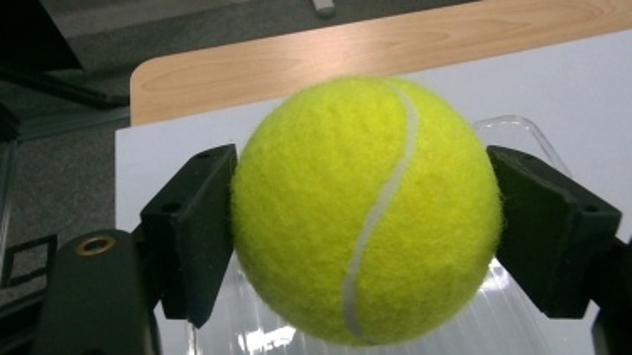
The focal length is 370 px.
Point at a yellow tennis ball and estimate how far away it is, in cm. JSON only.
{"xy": [367, 220], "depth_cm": 7.7}
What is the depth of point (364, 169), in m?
0.077
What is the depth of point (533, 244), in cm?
8.8
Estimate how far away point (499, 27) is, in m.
0.358
